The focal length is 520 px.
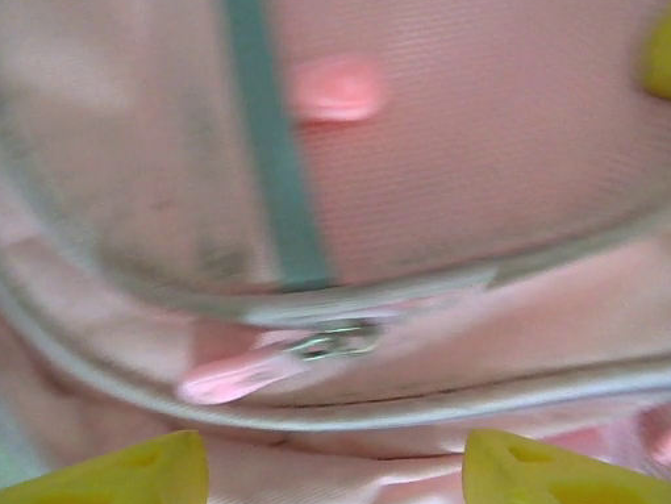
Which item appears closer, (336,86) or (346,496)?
(336,86)

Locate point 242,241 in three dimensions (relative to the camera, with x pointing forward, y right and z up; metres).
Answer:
(0.097, -0.018, 0.002)

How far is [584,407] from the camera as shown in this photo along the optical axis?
5.26 inches

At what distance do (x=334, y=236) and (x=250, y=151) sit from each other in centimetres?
2.3

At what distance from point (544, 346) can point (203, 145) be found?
8.9 cm

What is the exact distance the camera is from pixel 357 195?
99 mm

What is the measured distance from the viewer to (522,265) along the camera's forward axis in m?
0.098

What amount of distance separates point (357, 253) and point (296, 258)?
0.011 m

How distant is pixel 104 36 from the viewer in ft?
0.357

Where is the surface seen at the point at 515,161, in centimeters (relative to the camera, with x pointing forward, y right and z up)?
(10.3, 3.5, 1.8)

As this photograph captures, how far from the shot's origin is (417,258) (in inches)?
3.82

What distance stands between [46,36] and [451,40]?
85 millimetres

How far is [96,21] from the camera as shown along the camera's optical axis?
0.109 meters

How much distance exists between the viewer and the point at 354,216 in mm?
98

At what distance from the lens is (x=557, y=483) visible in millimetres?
70

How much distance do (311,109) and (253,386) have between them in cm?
5.9

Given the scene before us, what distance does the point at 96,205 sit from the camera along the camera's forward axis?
10.3 centimetres

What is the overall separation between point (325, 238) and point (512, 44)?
5.7 centimetres

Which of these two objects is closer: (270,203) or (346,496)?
(270,203)

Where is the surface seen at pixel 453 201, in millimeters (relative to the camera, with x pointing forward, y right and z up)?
(100, 23, 10)
